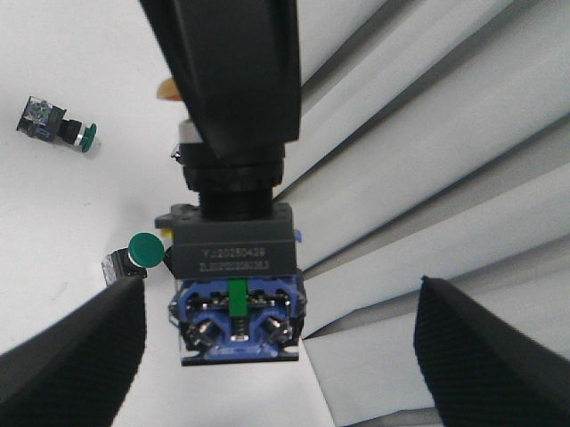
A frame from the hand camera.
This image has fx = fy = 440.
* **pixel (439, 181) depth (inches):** 19
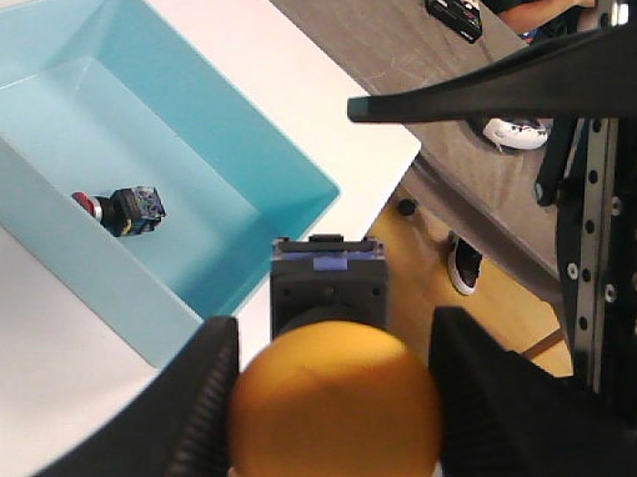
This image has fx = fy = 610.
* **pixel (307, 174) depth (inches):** 25
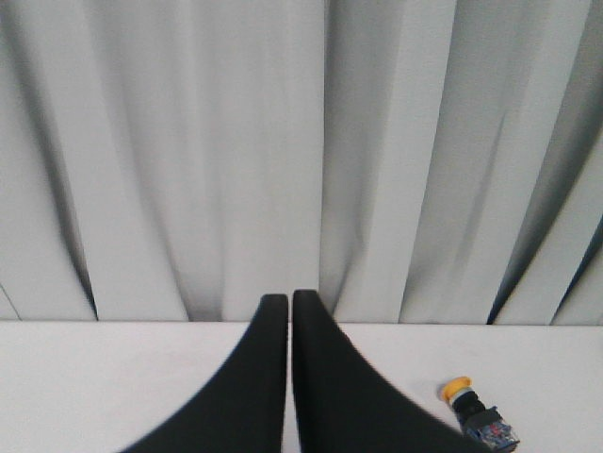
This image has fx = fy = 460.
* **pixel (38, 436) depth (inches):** 19
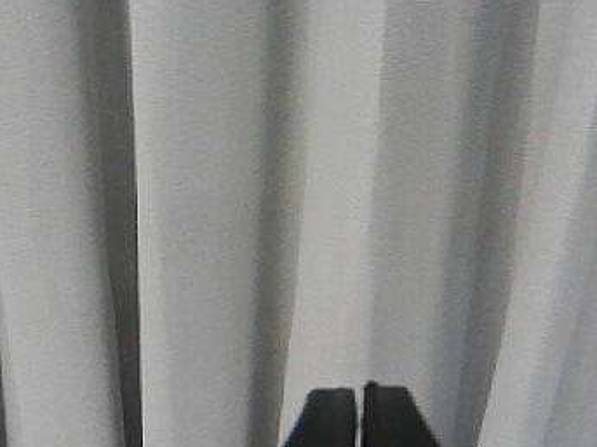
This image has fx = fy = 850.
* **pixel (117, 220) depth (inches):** 22
